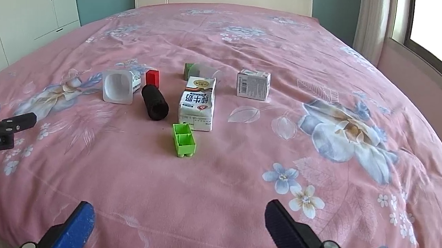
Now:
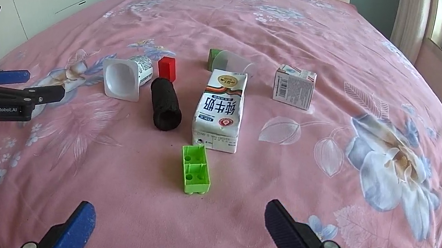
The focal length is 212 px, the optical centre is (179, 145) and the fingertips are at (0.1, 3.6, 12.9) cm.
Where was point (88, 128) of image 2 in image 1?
[93, 123]
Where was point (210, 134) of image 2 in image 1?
[191, 116]
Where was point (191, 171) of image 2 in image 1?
[181, 141]
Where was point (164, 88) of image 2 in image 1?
[153, 91]
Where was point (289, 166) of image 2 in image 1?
[253, 135]
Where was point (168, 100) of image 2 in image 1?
[157, 97]
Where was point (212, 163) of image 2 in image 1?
[195, 137]
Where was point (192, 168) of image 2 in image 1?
[181, 138]
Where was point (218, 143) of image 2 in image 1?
[198, 123]
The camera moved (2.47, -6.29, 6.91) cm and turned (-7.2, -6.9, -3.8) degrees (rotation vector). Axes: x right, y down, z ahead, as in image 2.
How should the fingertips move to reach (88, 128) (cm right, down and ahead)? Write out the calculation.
Same point in image 1: (93, 123)
Lens distortion: small
Without the rotation = (93, 123) rotated by (7.2, 6.9, 3.8) degrees = (122, 92)
Parallax in y = 92 - 128 = -36 px
Pixels from centre = 92 - 145 = -53 px
Depth = (focal length * move down - pixels from centre * move ahead) / parallax = (212 * (-6.29) - (-53) * 6.91) / (-36) = (-1333.48 - (-366.23)) / (-36) = -967.25 / (-36) = 26.9 cm
Right of the camera ~ -12.3 cm
Down from the camera ~ -2.3 cm
From the fingertips = (right, down, depth) - fingertips = (-12.3, -2.3, 26.9) - (0.1, 3.6, 12.9) = (-12.4, -5.9, 14.0) cm
Between the fingers? no
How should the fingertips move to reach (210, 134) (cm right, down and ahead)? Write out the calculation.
Same point in image 1: (191, 116)
Lens distortion: small
Without the rotation = (191, 116) rotated by (7.2, 6.9, 3.8) degrees = (220, 89)
Parallax in y = 89 - 134 = -45 px
Pixels from centre = 89 - 145 = -56 px
Depth = (focal length * move down - pixels from centre * move ahead) / parallax = (212 * (-6.29) - (-56) * 6.91) / (-45) = (-1333.48 - (-386.96)) / (-45) = -946.52 / (-45) = 21.0 cm
Right of the camera = (x - centre x) * depth / focal length = (210 - 179) * 21.0 / 212 = 3.1 cm
Down from the camera = (y - centre y) * depth / focal length = (134 - 145) * 21.0 / 212 = -1.1 cm
From the fingertips = (right, down, depth) - fingertips = (3.1, -1.1, 21.0) - (0.1, 3.6, 12.9) = (3.0, -4.7, 8.1) cm
Between the fingers? no
